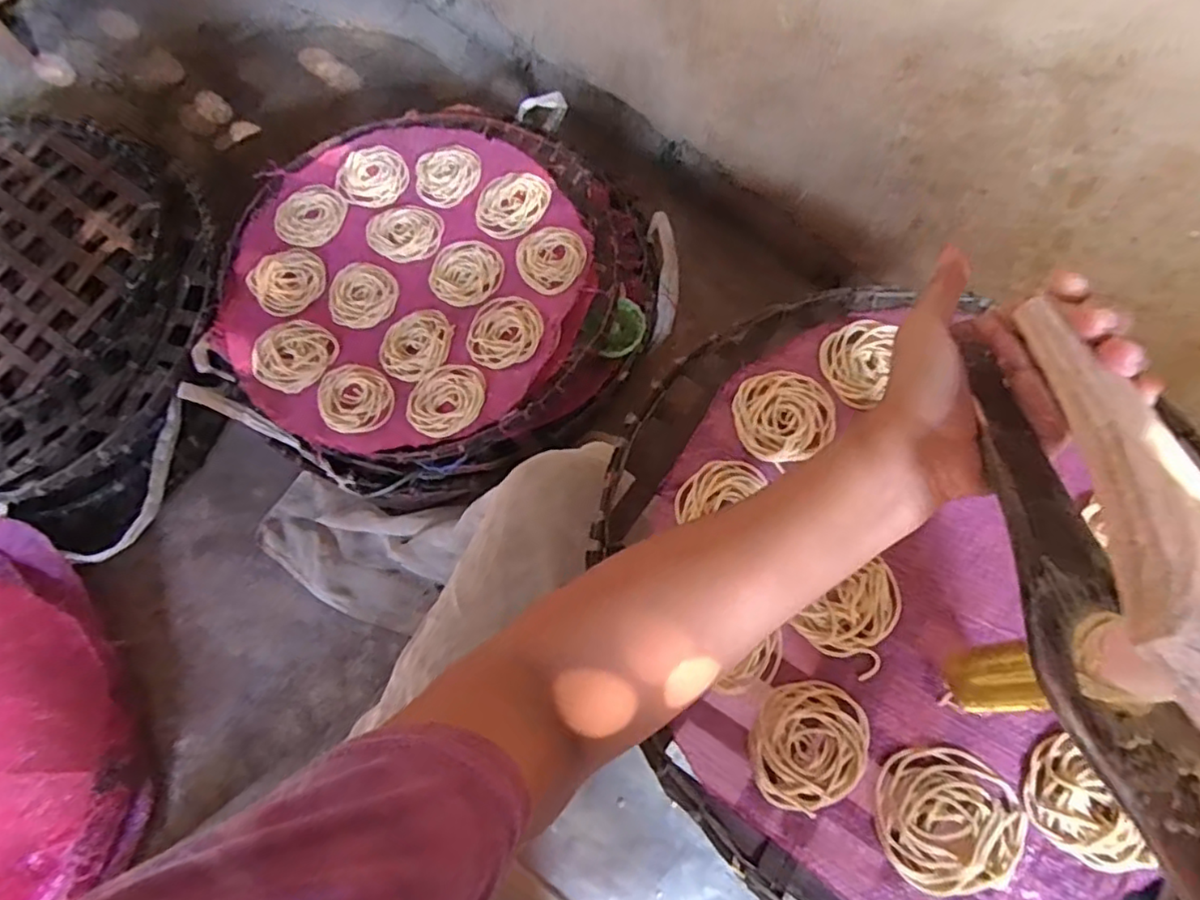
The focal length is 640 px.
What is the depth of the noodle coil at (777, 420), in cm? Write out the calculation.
Endpoints: (732, 420), (836, 420)
True span ≈ 6.8 cm
Apparent span = 836 - 732 = 104 px
Distance from the camera = focal length × true span / apparent span = 640 × 6.8 / 104 = 41.8 cm
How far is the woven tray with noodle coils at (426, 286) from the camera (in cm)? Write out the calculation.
Endpoints: (260, 175), (624, 379)
True span ≈ 41.3 cm
Apparent span = √((624 - 260)² + (379 - 175)²) = 417 px
Distance from the camera = focal length × true span / apparent span = 640 × 41.3 / 417 = 63.4 cm
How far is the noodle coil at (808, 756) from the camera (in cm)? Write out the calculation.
Endpoints: (808, 679), (808, 815)
True span ≈ 7.5 cm
Apparent span = 815 - 679 = 136 px
Distance from the camera = focal length × true span / apparent span = 640 × 7.5 / 136 = 35.3 cm
